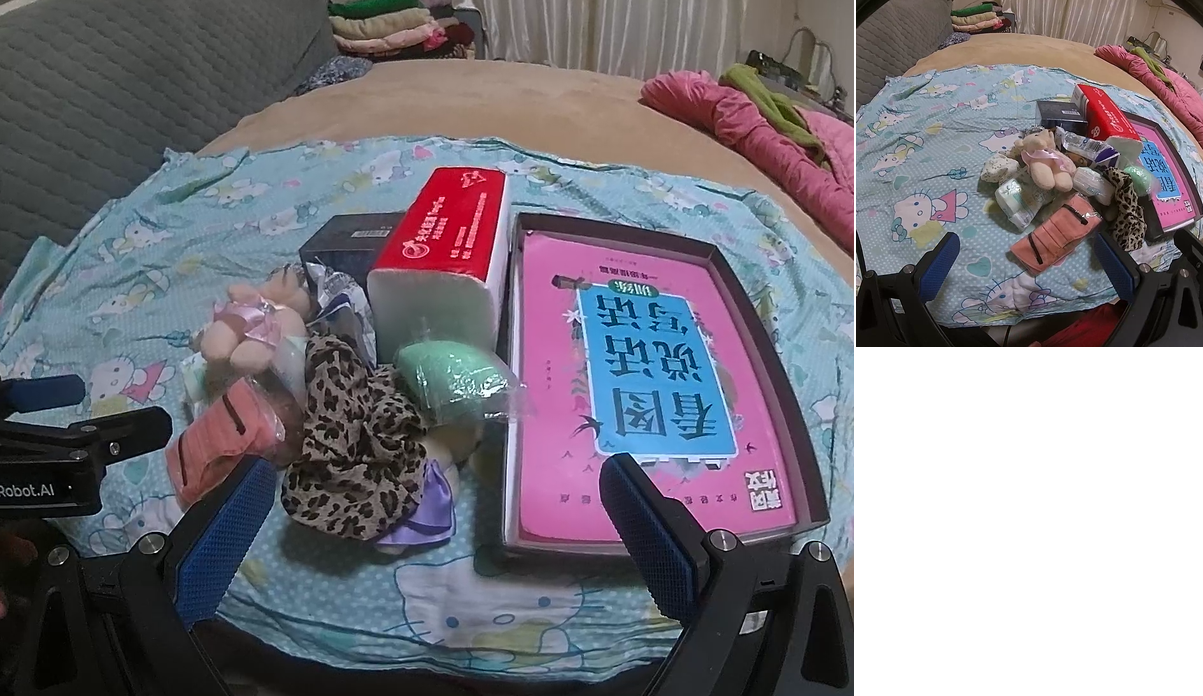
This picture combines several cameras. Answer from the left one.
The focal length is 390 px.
What is the Euclidean distance between the dark box lid at [765, 357] and the leopard-print cloth at [351, 419], in millimetres?
317 mm.
The pink book at [632, 365] or point [498, 501], which one's closer?
Point [498, 501].
How far is the dark box lid at [765, 357] from me, looking through this camera, in millimetres?
233 mm.
